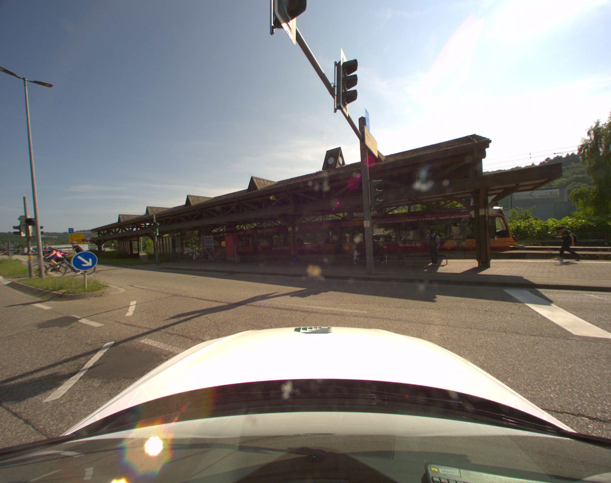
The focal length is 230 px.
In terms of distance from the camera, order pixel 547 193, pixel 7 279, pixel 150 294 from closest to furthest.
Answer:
pixel 150 294 < pixel 7 279 < pixel 547 193

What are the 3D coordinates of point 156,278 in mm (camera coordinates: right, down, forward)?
(-7363, 1815, 10967)

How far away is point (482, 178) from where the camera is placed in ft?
27.2

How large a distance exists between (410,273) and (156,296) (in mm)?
8947

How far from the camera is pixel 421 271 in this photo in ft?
31.2

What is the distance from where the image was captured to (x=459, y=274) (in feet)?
27.4

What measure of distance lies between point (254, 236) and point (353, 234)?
1287 centimetres

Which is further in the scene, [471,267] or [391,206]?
[391,206]

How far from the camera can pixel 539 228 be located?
18.9 metres

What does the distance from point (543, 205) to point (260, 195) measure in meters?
49.8

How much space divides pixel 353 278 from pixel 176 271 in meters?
11.0

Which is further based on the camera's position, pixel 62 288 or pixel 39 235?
pixel 39 235

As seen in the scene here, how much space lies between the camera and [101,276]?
12.9 meters

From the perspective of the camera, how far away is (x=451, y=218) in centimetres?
1701

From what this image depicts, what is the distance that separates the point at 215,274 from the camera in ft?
38.6

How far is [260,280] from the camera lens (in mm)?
9196

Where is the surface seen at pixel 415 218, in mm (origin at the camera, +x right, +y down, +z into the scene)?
(8404, -1658, 18140)

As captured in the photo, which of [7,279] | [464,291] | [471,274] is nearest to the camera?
[464,291]

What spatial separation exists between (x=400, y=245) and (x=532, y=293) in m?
13.3

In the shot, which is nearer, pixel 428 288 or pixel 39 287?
pixel 428 288

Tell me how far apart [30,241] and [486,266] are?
74.2ft

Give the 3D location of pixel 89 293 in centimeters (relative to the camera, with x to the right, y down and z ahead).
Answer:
(-687, 165, 713)

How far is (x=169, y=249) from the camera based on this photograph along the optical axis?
21614 millimetres
